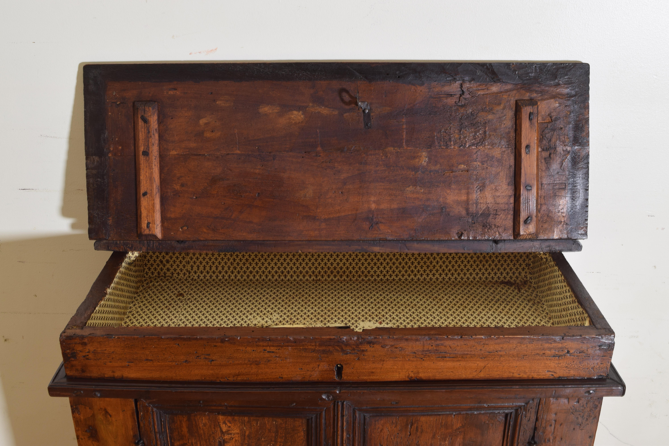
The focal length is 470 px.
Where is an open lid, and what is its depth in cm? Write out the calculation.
Position in the image: (336, 155)
Endpoints: (87, 155), (585, 155)
Size in the image = 585 - 87 = 498 px
Physical size ≈ 77.5 cm
Distance from the camera = focal length × physical size / size in the image = 470 × 77.5 / 498 = 73.1 cm
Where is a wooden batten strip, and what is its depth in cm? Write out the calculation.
Position in the image: (525, 170)
Endpoints: (525, 238), (526, 100)
Size in the image = √((526 - 525)² + (238 - 100)²) = 138 px
Physical size ≈ 21.2 cm
Distance from the camera = focal length × physical size / size in the image = 470 × 21.2 / 138 = 72.2 cm
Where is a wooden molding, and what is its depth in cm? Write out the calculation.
Position in the image: (339, 246)
Endpoints: (95, 246), (580, 246)
Size in the image = 580 - 95 = 485 px
Physical size ≈ 76.4 cm
Distance from the camera = focal length × physical size / size in the image = 470 × 76.4 / 485 = 74.0 cm
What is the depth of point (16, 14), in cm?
76.5
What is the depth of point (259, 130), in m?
0.734
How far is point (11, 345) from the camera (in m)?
0.898
